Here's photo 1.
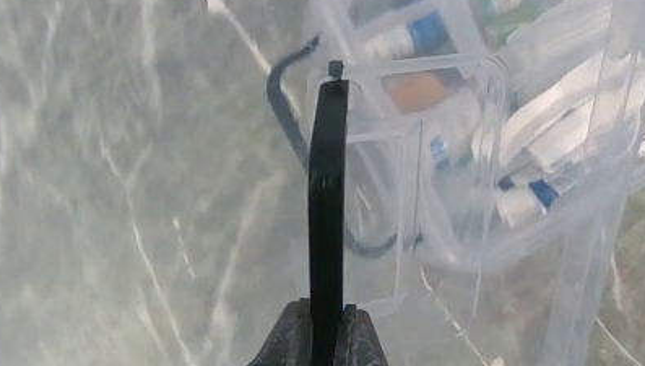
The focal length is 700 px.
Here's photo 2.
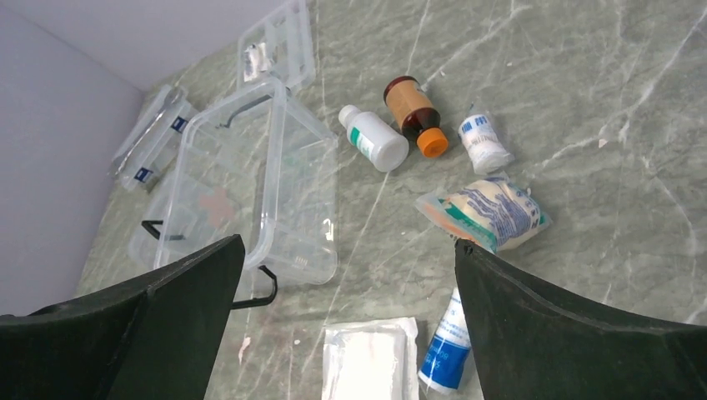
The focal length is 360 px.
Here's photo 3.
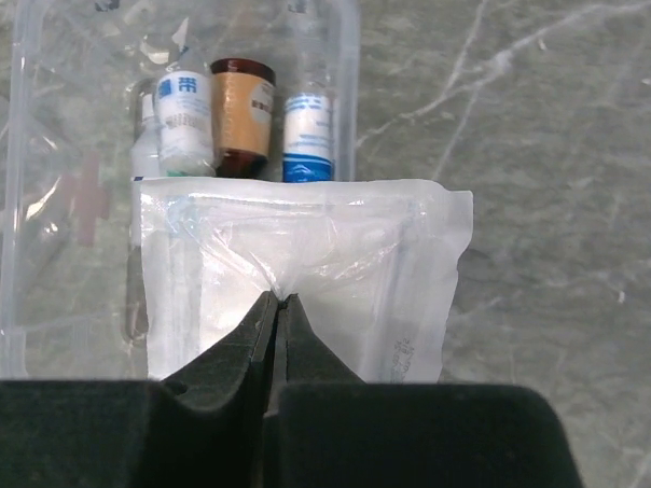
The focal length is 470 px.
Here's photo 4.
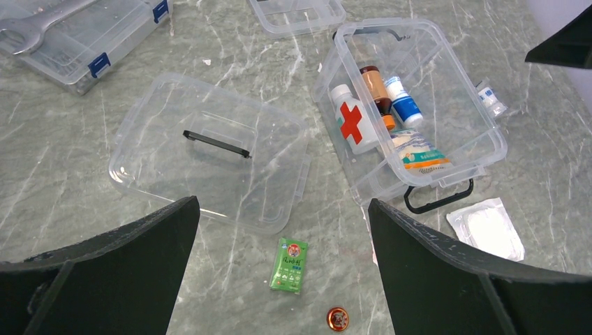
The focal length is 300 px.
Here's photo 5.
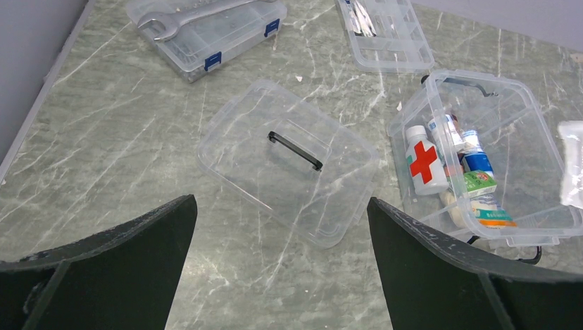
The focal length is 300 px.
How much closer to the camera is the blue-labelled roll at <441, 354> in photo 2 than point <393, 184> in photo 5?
154 mm
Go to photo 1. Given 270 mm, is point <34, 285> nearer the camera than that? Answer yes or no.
No
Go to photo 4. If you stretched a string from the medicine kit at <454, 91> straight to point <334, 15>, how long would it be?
268 mm
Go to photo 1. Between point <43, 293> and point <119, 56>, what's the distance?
145 mm
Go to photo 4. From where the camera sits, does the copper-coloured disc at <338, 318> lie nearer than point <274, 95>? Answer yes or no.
Yes
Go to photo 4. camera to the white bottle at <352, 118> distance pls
386 mm
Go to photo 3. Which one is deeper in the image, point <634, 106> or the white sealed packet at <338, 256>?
Point <634, 106>
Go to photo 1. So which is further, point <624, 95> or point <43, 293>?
Point <43, 293>
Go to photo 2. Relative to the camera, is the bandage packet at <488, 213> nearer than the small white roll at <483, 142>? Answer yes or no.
Yes
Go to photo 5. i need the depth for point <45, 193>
340 mm
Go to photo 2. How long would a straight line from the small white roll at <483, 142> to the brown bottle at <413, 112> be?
83 mm
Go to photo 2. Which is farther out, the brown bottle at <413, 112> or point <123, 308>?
The brown bottle at <413, 112>
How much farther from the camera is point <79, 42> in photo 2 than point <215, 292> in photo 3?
624 mm
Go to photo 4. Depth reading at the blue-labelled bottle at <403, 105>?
463 mm
